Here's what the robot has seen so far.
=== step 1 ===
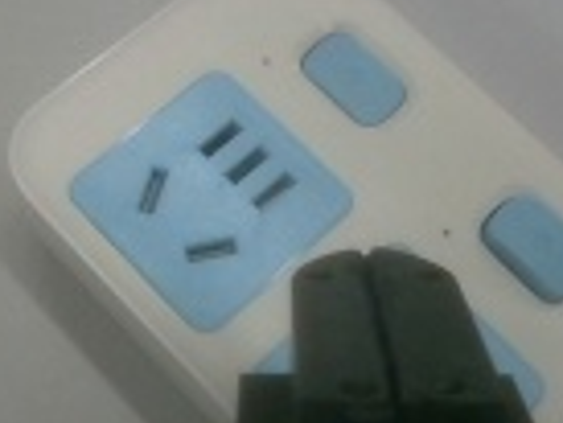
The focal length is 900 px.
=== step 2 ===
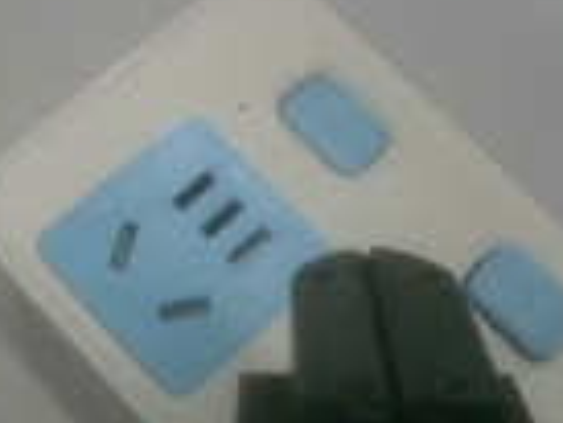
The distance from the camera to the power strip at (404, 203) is 146 mm.
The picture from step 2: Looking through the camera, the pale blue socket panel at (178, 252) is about 140 mm away.
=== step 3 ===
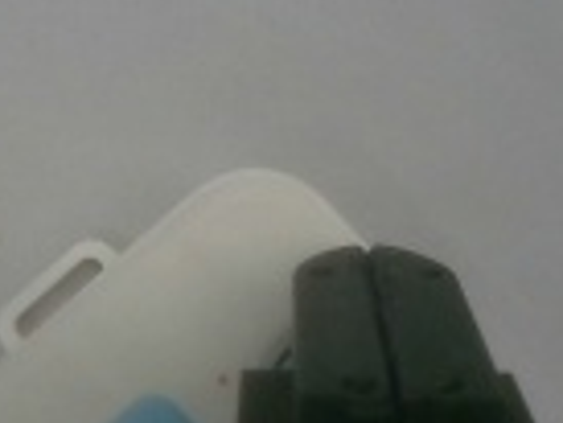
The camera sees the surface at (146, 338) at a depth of 111 mm.
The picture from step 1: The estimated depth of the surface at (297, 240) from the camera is 143 mm.
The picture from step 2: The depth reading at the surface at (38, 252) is 138 mm.
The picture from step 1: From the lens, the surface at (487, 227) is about 144 mm away.
